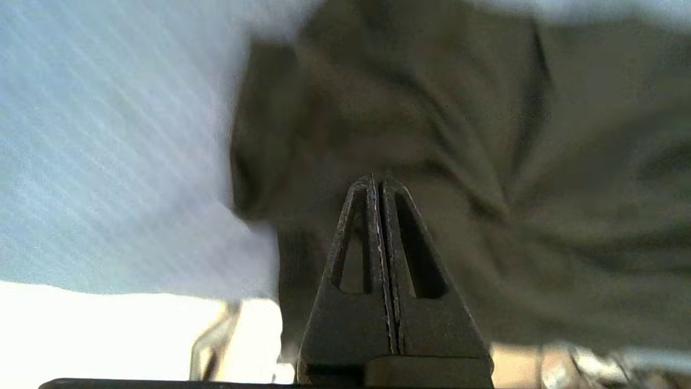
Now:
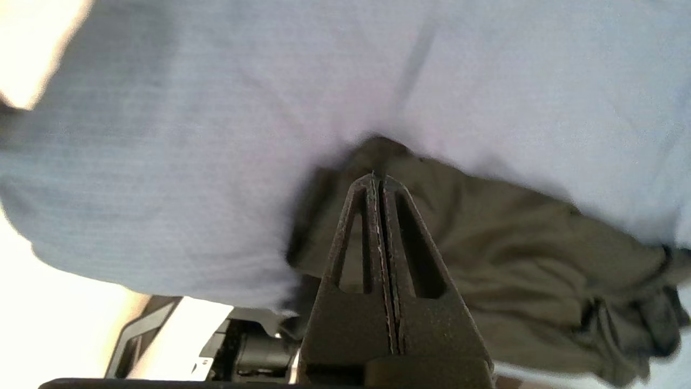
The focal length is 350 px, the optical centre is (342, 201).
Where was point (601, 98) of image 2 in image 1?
out of view
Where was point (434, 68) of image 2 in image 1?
out of view
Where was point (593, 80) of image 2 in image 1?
out of view
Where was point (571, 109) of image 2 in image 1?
out of view
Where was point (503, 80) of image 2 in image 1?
out of view
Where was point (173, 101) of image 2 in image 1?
out of view
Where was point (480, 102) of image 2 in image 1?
out of view
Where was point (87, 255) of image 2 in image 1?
out of view
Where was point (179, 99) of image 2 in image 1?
out of view
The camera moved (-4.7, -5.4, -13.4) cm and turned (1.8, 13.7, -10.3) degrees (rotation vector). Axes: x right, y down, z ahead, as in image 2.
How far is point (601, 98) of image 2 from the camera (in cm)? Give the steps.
In image 1: out of view, so can't triangulate
Estimated depth ~ 32.9 cm
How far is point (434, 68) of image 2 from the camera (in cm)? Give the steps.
In image 1: out of view, so can't triangulate
Estimated depth ~ 25.0 cm
